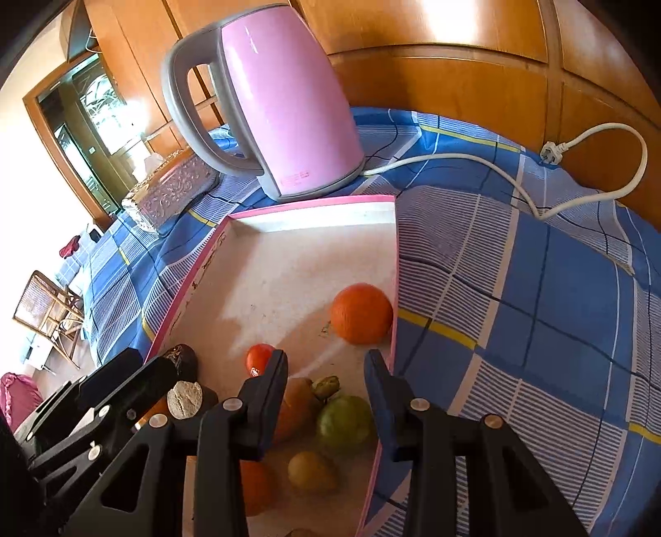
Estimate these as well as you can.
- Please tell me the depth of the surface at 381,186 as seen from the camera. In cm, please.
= 26.7
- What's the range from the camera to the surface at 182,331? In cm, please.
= 20.5
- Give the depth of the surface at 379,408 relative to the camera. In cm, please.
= 8.4
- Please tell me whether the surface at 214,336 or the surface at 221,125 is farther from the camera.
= surface at 221,125
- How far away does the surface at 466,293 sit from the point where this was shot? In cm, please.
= 16.8
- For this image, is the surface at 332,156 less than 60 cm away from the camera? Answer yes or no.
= yes
